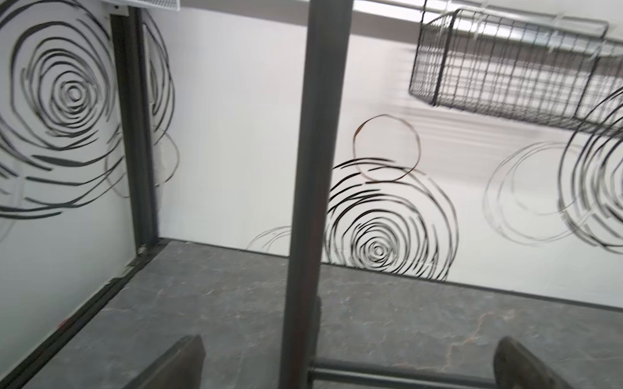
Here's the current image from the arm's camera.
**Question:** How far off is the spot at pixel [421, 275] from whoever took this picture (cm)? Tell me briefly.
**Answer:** 59.1 cm from the camera.

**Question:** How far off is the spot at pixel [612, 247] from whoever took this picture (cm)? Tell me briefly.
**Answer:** 51.4 cm from the camera.

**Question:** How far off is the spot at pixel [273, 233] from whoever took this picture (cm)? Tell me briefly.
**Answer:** 60.5 cm from the camera.

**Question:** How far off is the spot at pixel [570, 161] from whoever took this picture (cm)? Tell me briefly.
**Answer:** 47.5 cm from the camera.

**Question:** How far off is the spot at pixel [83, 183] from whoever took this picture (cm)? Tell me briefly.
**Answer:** 47.3 cm from the camera.

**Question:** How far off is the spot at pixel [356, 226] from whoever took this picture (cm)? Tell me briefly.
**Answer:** 57.9 cm from the camera.

